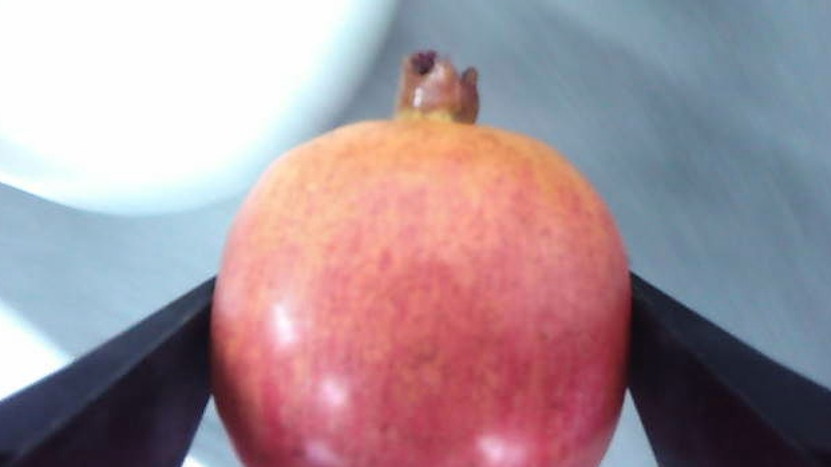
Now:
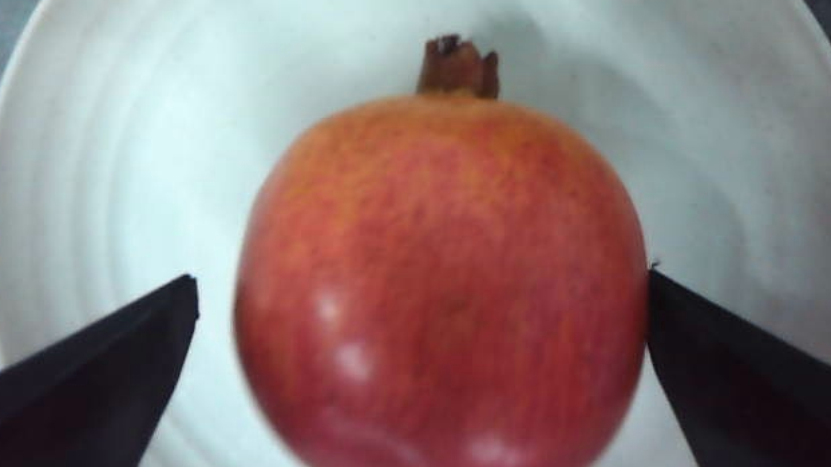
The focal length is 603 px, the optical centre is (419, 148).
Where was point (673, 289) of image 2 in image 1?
on the gripper
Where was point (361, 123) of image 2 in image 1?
moved
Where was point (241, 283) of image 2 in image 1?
on the gripper
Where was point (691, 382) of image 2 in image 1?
on the gripper
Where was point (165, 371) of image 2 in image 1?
on the gripper
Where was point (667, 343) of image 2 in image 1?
on the gripper
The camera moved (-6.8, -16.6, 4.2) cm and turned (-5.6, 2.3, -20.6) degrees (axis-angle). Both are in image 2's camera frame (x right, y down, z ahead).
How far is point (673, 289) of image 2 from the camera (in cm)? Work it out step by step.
Same point in image 1: it moves with the camera, so can't triangulate
Depth ~ 10.7 cm
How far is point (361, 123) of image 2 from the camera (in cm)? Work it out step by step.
Same point in image 1: it moved, so can't triangulate
Depth ~ 9.9 cm
